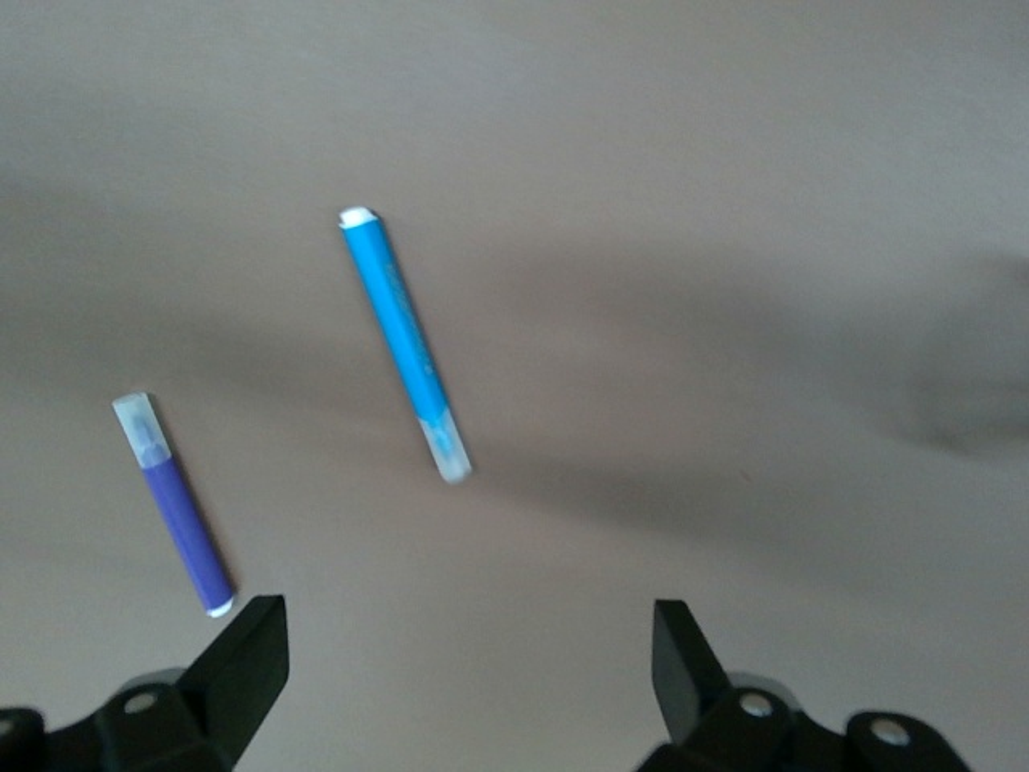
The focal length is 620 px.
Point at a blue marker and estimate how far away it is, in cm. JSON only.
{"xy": [362, 229], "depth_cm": 25.9}
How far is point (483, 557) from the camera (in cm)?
33.1
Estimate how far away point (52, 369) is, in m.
0.302
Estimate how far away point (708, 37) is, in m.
0.236
